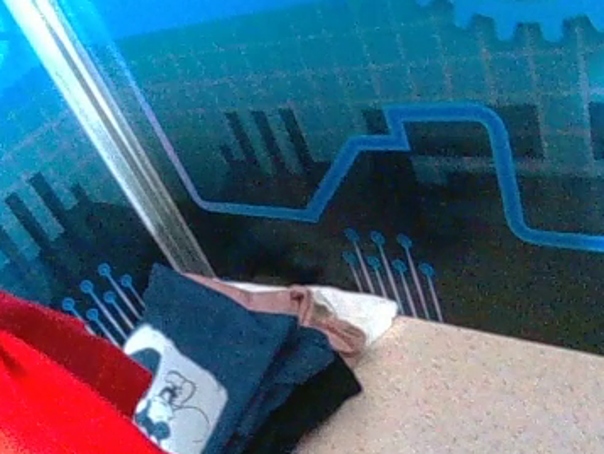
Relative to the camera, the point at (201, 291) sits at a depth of 29 in.
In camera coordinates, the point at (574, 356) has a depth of 27 in.
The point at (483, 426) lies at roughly 26 in from the camera.
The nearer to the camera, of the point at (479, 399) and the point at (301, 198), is the point at (479, 399).
